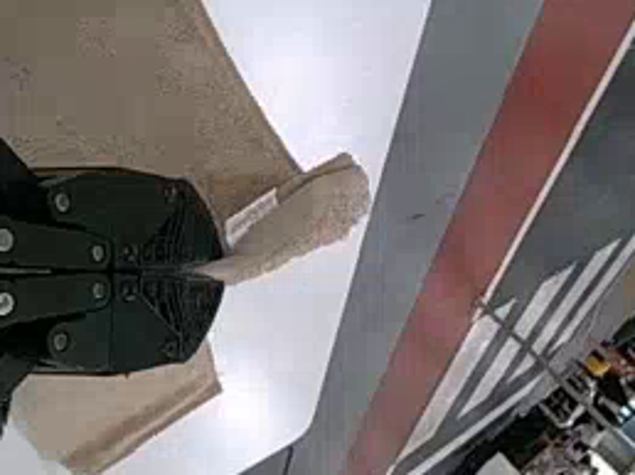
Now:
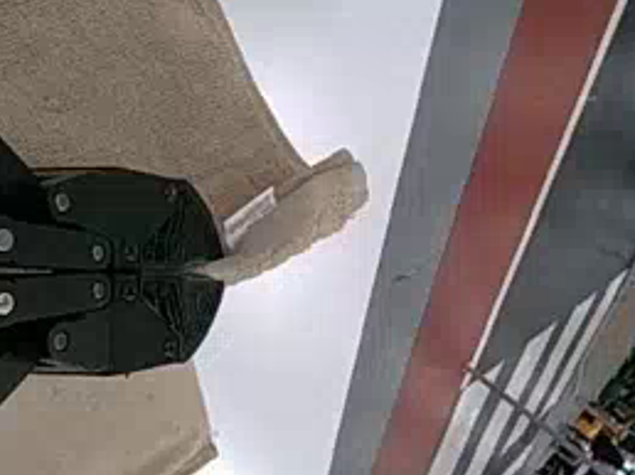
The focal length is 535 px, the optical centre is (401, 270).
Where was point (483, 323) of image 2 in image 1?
[499, 261]
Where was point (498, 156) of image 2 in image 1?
[528, 101]
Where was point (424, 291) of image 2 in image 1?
[442, 228]
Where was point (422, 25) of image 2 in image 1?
[396, 76]
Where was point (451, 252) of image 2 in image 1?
[472, 192]
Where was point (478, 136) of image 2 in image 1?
[509, 81]
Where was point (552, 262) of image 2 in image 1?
[577, 206]
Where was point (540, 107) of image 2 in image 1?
[578, 52]
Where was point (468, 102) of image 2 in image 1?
[501, 47]
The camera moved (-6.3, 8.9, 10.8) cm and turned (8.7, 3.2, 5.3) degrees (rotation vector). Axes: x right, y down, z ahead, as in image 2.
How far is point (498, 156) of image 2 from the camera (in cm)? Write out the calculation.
Same point in image 1: (528, 101)
Lens distortion: small
With the camera's turn undone = (528, 101) rotated by (-8.7, -3.2, -5.3) degrees = (481, 179)
Disparity in y = 179 − 156 = 23 px
Pixels from centre = 179 − 270 = -91 px
Depth = (focal length × move down − pixels from centre × move ahead) / disparity = (535 × 8.9 − (-91) × 10.8) / 23 = (4761.5 − (-982.8)) / 23 = 5744.3 / 23 = 249.8 cm
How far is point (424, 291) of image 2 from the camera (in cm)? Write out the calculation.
Same point in image 1: (442, 228)
Lens distortion: small
With the camera's turn undone = (442, 228) rotated by (-8.7, -3.2, -5.3) degrees = (412, 307)
Disparity in y = 307 − 291 = 16 px
Pixels from centre = 307 − 270 = 37 px
Depth = (focal length × move down − pixels from centre × move ahead) / disparity = (535 × 8.9 − 37 × 10.8) / 16 = (4761.5 − 399.6) / 16 = 4361.9 / 16 = 272.6 cm
